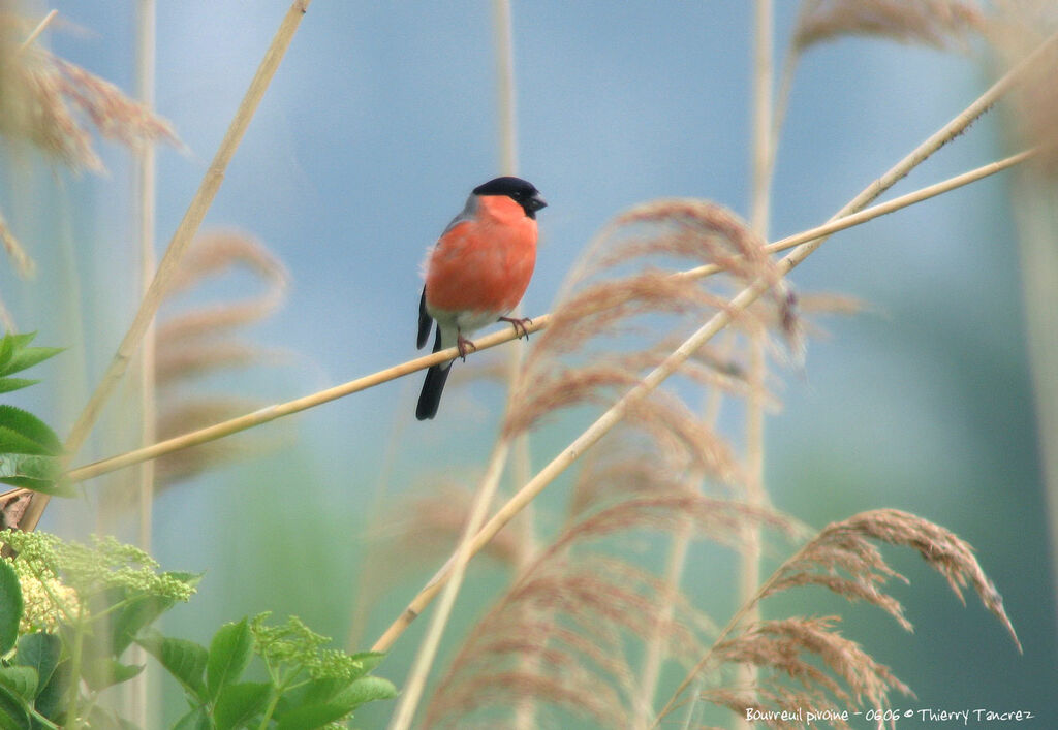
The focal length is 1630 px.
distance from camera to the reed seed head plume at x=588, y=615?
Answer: 90.6 cm
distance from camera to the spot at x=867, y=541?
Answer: 90.6 cm
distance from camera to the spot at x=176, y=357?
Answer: 127.8 cm
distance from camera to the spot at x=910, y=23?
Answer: 131.9 cm
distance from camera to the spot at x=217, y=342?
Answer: 130.3 cm
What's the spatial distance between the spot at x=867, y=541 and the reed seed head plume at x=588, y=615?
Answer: 16.0 cm
